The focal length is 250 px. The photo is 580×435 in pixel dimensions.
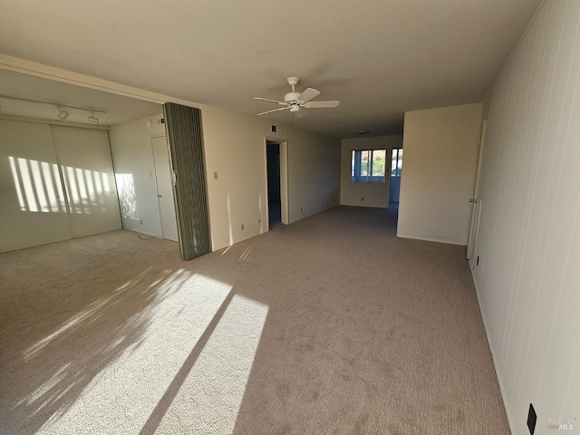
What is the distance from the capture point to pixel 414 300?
2.70 metres

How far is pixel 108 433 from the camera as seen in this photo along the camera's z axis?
139 cm

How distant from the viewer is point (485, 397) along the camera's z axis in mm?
1569

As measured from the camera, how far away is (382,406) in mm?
1525

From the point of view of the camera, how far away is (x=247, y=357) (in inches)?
76.2

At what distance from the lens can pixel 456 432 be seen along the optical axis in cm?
136

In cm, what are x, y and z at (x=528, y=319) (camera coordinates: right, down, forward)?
(127, 54, 132)

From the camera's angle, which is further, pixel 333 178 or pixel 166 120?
pixel 333 178

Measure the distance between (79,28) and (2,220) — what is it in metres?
4.63

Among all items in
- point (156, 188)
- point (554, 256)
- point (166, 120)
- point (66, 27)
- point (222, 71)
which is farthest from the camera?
point (156, 188)

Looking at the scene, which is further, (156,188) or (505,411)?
(156,188)

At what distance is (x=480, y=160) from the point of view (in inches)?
146

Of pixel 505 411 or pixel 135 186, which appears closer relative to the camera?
pixel 505 411

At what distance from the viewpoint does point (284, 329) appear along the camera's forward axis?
2.26 m

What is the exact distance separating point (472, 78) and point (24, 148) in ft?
23.8

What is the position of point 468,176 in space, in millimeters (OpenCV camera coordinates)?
(3123, -723, 4371)

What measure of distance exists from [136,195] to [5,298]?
307 centimetres

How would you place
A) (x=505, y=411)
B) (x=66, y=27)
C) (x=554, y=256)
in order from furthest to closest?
(x=66, y=27), (x=505, y=411), (x=554, y=256)

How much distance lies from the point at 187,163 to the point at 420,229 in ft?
14.5

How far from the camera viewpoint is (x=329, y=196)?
328 inches

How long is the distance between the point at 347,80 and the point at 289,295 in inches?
103

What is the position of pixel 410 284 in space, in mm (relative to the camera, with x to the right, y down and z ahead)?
(1480, 821, 3072)

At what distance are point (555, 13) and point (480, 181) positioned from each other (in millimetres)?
2582
